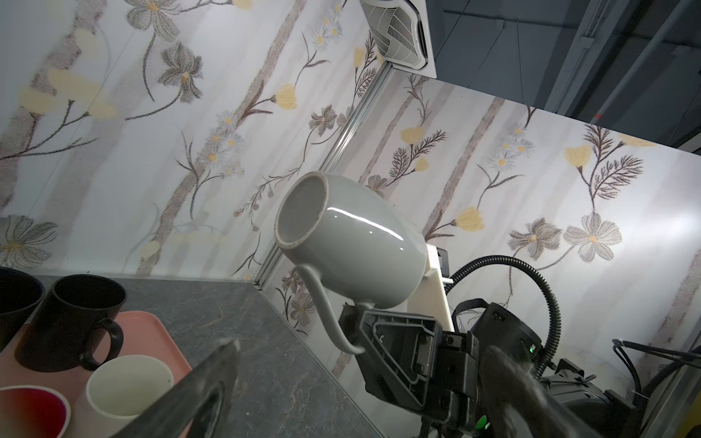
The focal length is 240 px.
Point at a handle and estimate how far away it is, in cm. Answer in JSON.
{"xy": [310, 276], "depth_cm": 16.0}
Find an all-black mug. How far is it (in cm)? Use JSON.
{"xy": [79, 309], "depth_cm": 33.1}
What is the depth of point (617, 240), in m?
0.59
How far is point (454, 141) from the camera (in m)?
0.80
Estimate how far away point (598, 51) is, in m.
2.01
